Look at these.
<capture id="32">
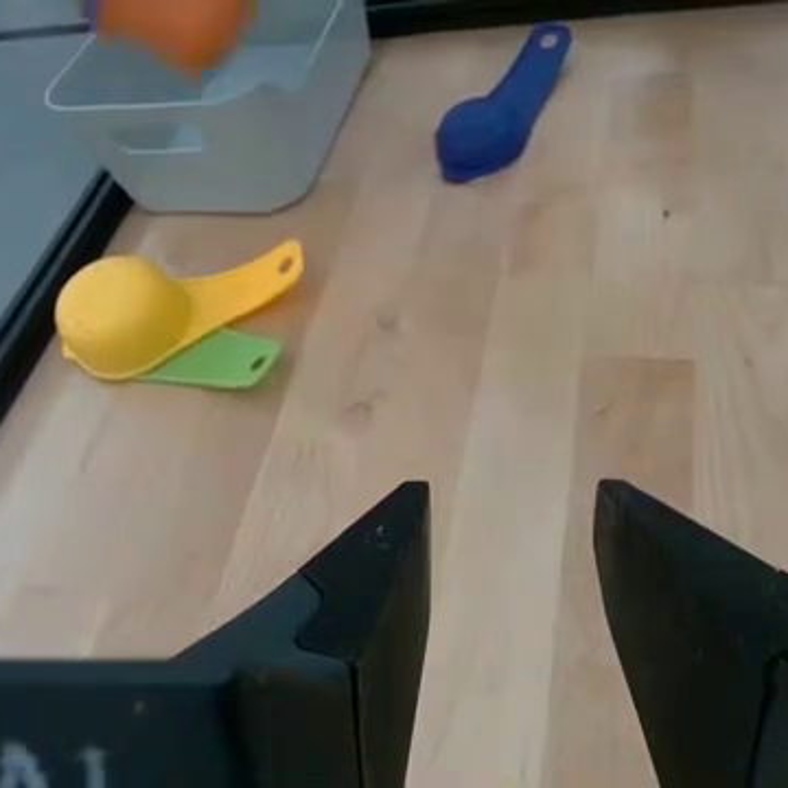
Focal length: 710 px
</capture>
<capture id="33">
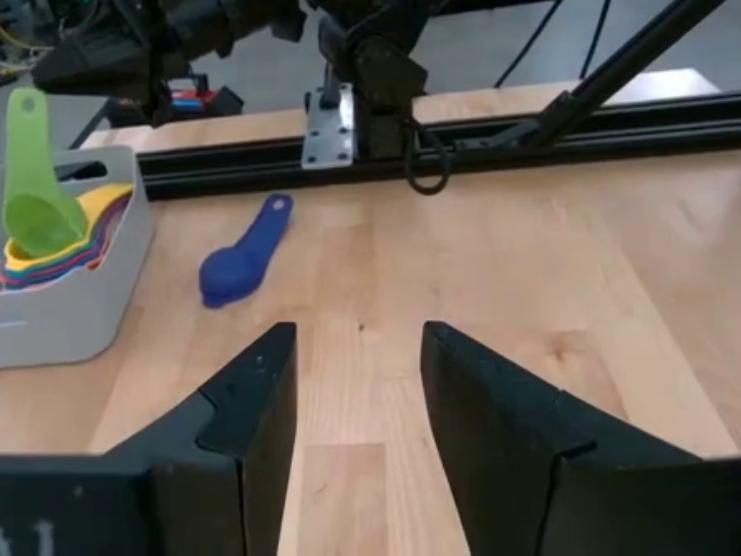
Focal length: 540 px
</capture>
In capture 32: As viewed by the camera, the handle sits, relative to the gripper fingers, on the right.
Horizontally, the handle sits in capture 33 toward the left.
